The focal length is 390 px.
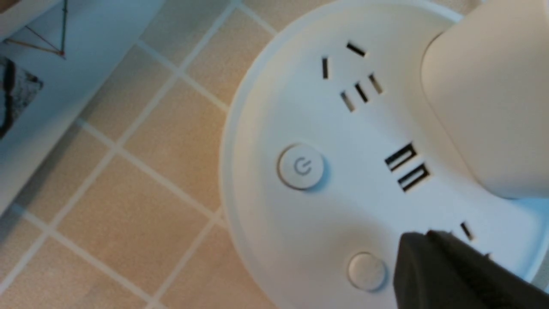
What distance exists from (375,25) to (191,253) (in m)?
0.11

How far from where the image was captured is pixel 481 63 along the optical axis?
0.365 ft

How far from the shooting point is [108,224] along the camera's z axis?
0.485 ft

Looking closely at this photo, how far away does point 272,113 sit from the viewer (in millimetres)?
131

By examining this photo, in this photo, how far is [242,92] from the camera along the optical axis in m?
0.13

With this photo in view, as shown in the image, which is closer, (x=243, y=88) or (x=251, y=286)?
(x=243, y=88)

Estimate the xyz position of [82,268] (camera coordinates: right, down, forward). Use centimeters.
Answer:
(-7.2, 4.1, 14.6)

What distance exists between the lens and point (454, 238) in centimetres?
11.4

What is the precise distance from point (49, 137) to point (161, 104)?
42mm

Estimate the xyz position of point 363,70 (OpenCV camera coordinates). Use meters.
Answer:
(0.031, -0.031, 0.136)

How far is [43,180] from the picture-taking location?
145mm

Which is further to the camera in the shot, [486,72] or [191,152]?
[191,152]

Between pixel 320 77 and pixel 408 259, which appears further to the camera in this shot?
pixel 320 77

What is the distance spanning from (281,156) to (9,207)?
10.2 centimetres

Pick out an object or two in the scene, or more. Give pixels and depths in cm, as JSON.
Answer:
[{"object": "plain round button", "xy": [366, 271], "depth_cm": 13.1}, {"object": "power-symbol button", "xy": [302, 166], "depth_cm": 12.9}]

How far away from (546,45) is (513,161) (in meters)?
0.04

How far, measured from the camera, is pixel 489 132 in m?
0.12

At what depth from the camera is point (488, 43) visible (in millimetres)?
108
